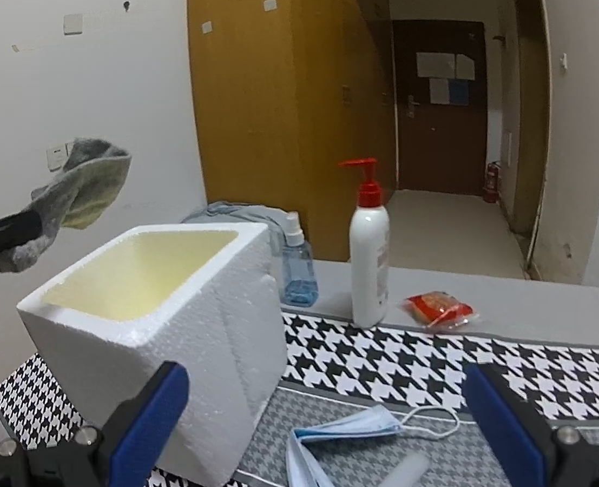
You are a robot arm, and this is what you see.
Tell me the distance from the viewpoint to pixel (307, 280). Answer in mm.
I'd estimate 451 mm.
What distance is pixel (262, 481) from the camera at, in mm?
219 mm.
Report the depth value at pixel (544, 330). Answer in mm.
About 328 mm from the camera.
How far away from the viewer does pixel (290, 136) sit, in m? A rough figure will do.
I'd estimate 1.44 m.
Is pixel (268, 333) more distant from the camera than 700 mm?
No
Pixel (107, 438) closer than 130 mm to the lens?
Yes
